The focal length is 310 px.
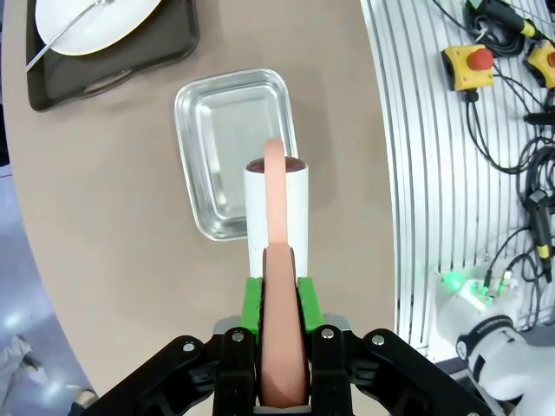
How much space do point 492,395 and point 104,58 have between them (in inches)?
31.67

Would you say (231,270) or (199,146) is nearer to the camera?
(199,146)

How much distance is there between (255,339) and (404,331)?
0.616 meters

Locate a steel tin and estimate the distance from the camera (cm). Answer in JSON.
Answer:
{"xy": [221, 130], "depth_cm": 36.0}

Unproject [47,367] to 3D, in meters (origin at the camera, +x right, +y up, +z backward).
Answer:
(-1.558, -1.052, -1.540)

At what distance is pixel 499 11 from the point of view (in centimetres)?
39.8

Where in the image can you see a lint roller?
[261, 209]

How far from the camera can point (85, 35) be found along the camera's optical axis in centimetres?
33.3

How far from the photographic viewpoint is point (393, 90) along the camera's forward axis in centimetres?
50.6

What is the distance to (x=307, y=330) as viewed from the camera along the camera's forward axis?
0.112m

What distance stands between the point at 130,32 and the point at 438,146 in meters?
0.546

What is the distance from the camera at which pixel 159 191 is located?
1.342 feet

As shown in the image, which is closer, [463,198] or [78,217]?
[78,217]

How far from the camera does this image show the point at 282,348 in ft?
0.351

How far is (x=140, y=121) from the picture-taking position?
15.22 inches

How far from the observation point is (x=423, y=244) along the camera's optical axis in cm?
56.8

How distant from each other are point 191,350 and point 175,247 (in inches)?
13.76

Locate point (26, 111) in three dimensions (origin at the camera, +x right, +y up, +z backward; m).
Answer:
(-0.412, 0.167, -0.381)

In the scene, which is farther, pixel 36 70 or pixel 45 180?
pixel 45 180
